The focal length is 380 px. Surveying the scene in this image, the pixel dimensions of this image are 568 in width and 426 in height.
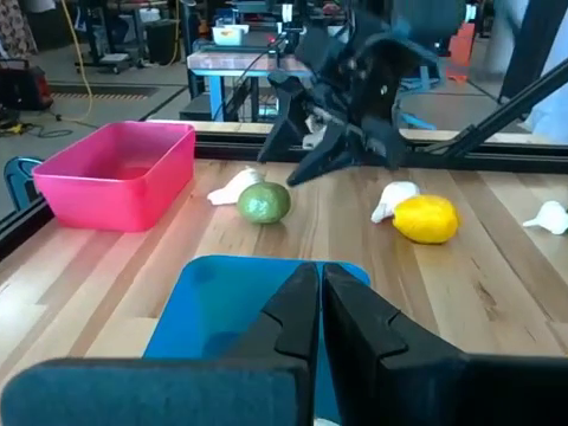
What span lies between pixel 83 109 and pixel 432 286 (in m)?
4.210

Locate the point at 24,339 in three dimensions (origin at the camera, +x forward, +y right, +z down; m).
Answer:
(0.291, -0.198, 0.096)

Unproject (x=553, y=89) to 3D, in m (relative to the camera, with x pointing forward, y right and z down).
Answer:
(0.500, 0.356, -0.164)

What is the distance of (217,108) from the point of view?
1.621 meters

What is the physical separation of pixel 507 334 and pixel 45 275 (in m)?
0.403

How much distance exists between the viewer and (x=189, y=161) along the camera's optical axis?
0.521 meters

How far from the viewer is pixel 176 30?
5316 mm

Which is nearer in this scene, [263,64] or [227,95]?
[263,64]

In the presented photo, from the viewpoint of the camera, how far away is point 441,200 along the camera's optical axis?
39.8 cm

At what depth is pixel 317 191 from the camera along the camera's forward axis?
0.508 metres

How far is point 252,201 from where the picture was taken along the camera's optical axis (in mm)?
419

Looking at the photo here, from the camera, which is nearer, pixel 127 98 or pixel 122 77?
pixel 127 98

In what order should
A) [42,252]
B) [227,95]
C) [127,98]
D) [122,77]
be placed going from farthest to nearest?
[122,77] > [127,98] > [227,95] > [42,252]

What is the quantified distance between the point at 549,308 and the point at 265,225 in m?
0.280

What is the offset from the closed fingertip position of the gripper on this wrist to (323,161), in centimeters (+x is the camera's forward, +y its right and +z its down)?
(26.7, 2.8, -7.0)

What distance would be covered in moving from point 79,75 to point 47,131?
1917 millimetres

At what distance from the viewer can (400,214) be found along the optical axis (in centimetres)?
40.3

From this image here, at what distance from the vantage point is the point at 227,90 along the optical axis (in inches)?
65.48

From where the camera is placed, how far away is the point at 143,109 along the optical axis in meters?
3.768

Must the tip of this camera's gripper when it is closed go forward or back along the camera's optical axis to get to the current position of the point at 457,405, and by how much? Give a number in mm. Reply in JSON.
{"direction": "back", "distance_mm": 71}

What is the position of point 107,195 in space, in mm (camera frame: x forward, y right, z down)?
(391, -180, -17)

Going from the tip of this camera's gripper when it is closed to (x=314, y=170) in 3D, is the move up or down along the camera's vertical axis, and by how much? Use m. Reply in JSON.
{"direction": "up", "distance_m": 0.061}

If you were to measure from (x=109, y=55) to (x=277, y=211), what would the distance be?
5.819 meters

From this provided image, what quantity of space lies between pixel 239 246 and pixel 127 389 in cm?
36.4

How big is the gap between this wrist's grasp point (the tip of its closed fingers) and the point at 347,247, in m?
0.292

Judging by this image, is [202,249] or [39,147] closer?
[202,249]

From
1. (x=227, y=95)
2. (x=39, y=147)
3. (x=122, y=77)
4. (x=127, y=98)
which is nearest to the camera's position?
(x=227, y=95)
